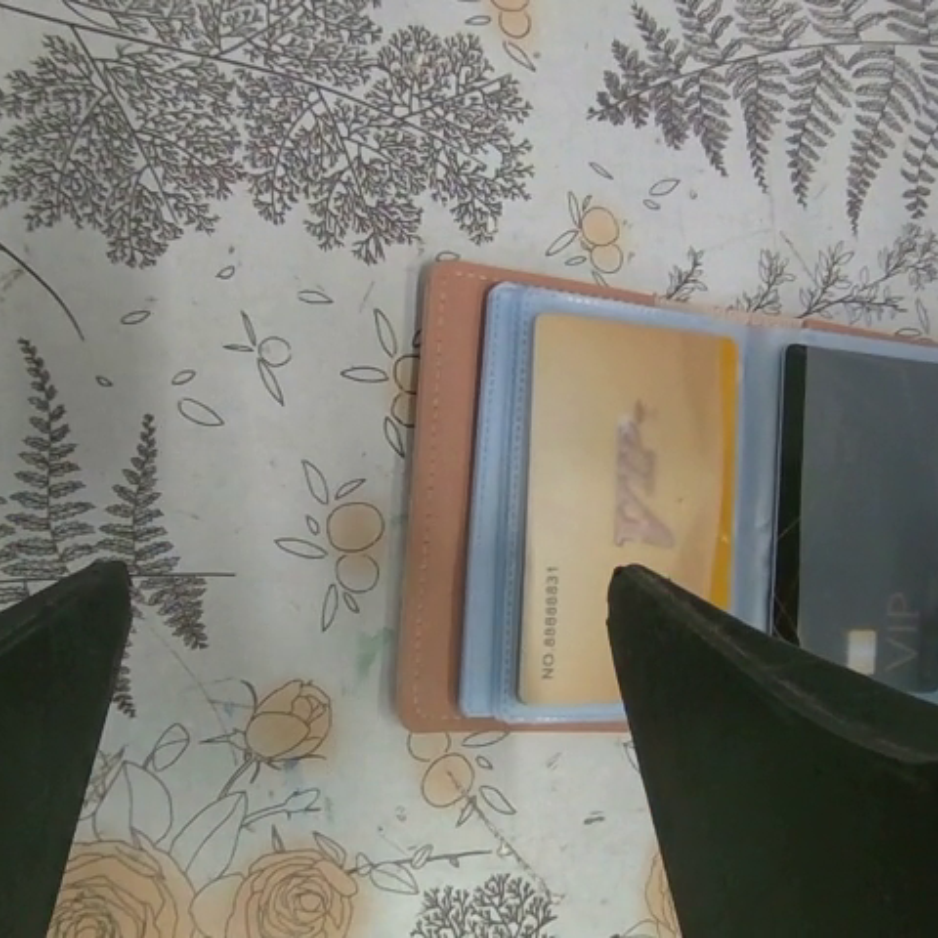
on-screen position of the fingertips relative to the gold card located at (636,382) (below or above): below
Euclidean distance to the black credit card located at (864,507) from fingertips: 5.4 inches
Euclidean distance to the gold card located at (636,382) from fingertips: 3.3 inches
